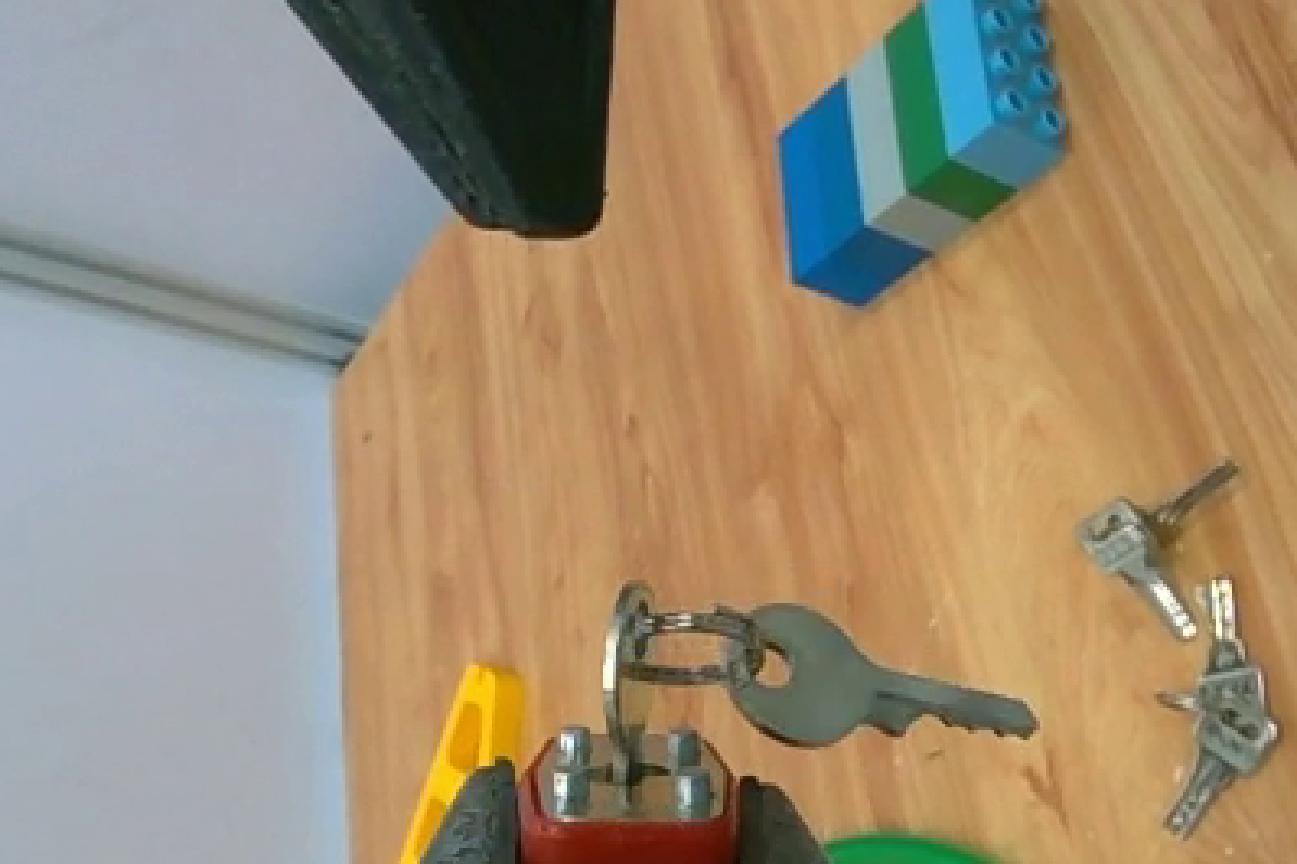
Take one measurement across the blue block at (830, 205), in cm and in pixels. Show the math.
Actual span ≈ 7.1 cm
Edges: (791, 121), (873, 298)
Span in the image = √((873 - 791)² + (298 - 121)²) = 195 px
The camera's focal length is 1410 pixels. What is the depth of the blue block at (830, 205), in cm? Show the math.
Depth = focal length · actual span / span in the image = 1410 · 7.1 / 195 = 51.3 cm
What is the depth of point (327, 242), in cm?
94.0
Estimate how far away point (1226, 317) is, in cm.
37.5
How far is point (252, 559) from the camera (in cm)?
91.0
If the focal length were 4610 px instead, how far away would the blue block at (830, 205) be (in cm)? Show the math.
Depth = focal length · actual span / span in the image = 4610 · 7.1 / 195 = 167.9 cm
